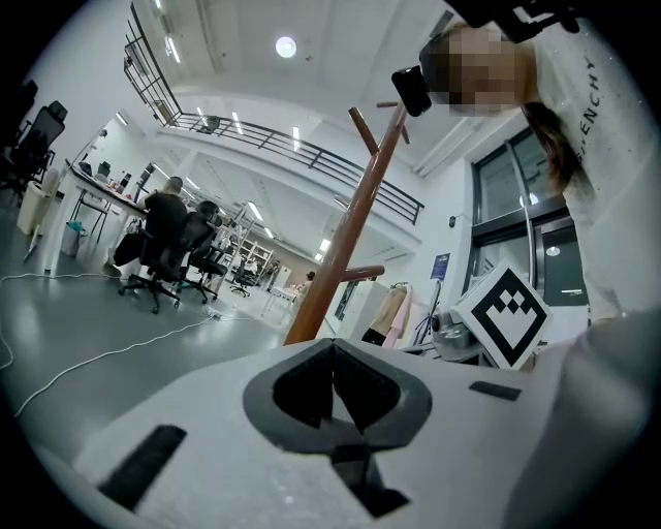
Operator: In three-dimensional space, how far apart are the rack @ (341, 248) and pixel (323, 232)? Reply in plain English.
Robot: I get 4.82 metres.
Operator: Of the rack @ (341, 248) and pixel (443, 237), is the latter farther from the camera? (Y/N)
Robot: Y
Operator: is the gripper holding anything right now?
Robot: no, the gripper doesn't seem to be holding anything.
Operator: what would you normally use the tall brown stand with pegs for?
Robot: hanging coats and other clothes
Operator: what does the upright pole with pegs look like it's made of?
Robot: brown wood
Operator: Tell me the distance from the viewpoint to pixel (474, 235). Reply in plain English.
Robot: That's 2.01 metres.
